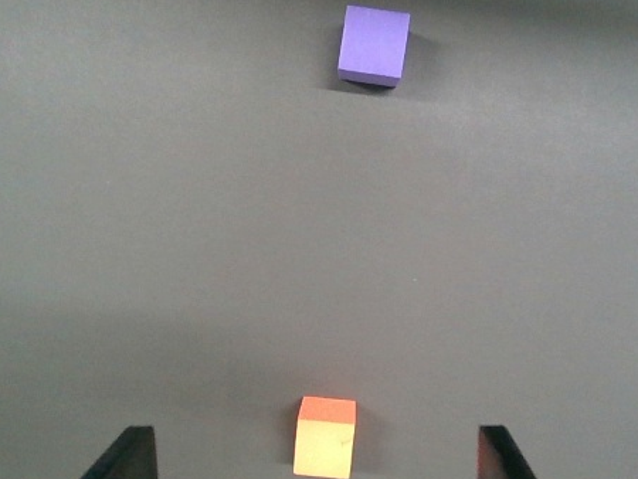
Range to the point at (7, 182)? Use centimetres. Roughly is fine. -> Roughly 62 centimetres from the viewpoint.
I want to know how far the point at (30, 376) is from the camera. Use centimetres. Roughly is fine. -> It's 65 centimetres away.
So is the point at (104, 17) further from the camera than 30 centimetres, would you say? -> Yes.
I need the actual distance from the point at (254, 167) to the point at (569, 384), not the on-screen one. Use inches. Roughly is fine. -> Approximately 17 inches.
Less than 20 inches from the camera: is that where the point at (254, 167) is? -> No.
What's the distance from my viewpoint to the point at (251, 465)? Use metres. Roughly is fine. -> Depth: 0.65 metres.
